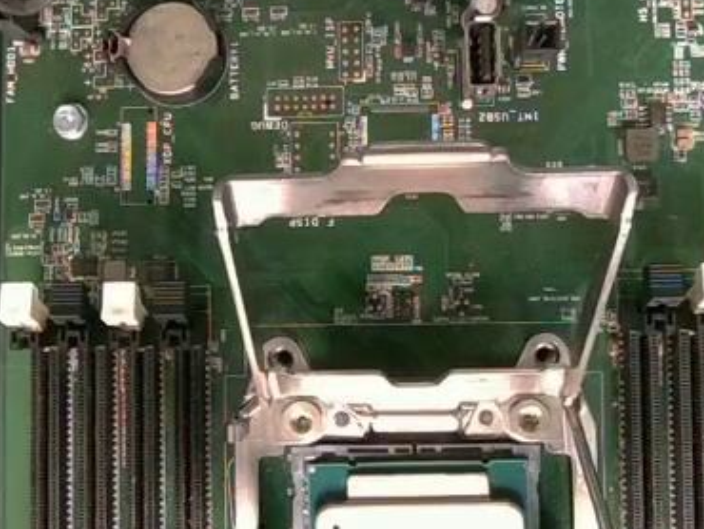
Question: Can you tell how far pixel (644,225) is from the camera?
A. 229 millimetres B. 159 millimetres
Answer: B.

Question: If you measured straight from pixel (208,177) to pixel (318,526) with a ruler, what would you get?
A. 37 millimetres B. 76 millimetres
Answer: B.

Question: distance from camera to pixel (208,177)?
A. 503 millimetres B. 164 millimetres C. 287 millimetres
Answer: B.

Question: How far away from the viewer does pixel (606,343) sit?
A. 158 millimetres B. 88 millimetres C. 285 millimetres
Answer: A.

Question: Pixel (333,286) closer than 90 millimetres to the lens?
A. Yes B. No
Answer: B.

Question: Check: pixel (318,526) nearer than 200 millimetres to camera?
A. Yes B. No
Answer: A.

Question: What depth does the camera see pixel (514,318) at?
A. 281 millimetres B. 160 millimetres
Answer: B.

